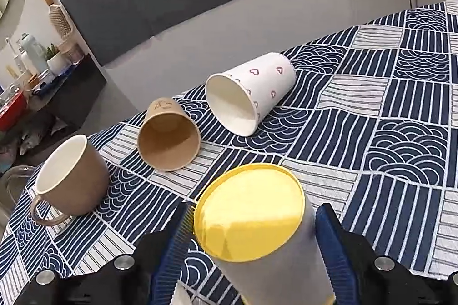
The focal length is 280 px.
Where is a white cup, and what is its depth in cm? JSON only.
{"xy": [242, 93], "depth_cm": 29.0}
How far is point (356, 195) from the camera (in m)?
0.21
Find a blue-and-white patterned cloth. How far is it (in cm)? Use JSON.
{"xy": [390, 131], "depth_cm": 24.8}
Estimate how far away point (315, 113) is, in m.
0.30
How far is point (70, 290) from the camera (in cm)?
6.2
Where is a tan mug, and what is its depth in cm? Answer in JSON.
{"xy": [72, 180], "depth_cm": 27.2}
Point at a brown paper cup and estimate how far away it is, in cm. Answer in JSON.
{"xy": [168, 139], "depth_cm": 33.1}
